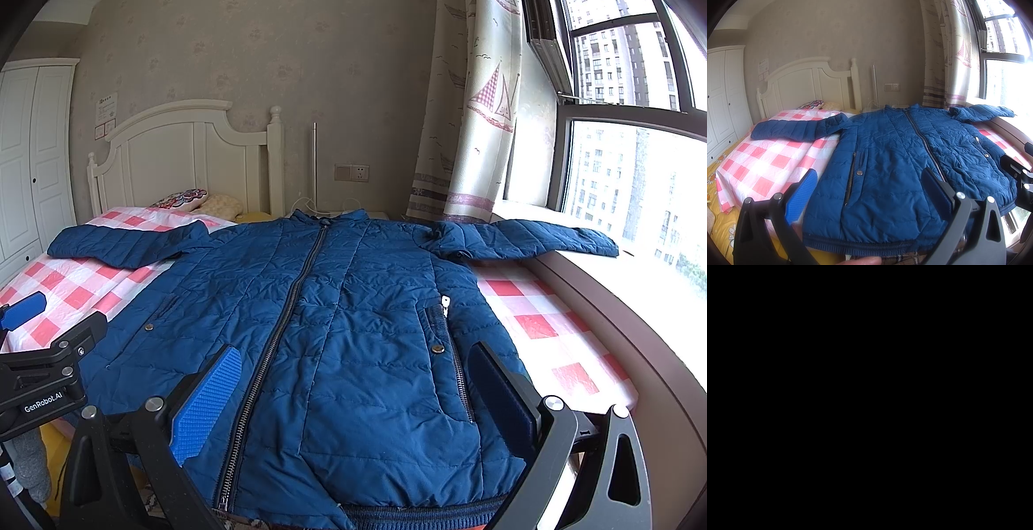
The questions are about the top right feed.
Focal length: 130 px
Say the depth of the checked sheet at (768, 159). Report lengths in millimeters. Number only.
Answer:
300
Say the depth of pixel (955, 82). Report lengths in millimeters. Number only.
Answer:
545
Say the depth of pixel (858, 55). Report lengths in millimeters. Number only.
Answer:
1102
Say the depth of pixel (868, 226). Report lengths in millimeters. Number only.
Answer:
141
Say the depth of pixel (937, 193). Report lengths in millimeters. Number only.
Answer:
73
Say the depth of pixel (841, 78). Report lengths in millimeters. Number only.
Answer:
1181
